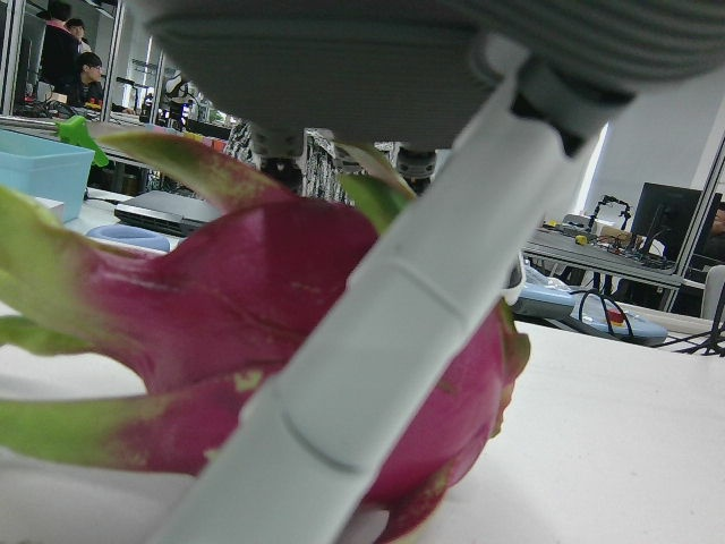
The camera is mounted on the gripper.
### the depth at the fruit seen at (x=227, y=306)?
About 11.6 cm

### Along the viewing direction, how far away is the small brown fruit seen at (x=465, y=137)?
No small brown fruit in view

